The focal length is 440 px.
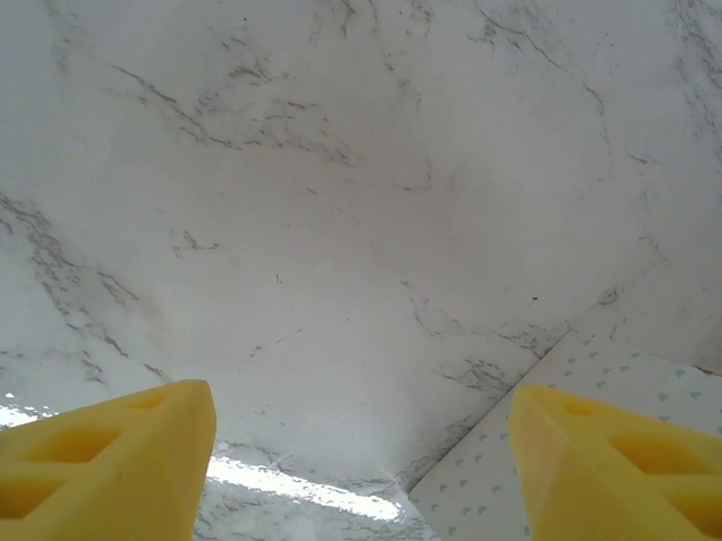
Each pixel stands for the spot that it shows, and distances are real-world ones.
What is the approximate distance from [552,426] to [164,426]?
2.60 inches

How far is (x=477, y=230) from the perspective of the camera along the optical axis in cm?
19.1

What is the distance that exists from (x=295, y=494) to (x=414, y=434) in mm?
54

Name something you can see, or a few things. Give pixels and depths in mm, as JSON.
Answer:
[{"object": "tabletop", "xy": [339, 203], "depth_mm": 168}]

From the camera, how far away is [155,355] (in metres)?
0.150

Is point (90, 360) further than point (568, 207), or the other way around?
point (568, 207)

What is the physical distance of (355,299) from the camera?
6.84 inches

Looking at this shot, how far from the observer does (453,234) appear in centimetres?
18.7

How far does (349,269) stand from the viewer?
0.172m

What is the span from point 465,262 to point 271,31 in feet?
0.382

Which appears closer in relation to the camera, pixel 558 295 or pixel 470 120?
pixel 470 120

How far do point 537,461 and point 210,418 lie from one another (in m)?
0.066

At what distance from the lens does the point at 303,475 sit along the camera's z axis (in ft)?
0.567

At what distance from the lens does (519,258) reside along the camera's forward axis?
20.0 centimetres

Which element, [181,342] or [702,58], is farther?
[702,58]

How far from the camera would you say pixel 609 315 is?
0.734 ft

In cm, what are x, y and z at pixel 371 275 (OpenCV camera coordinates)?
(0.4, 0.2, 17.5)

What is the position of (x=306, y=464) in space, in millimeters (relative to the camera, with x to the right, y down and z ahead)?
(-21, 76, 173)
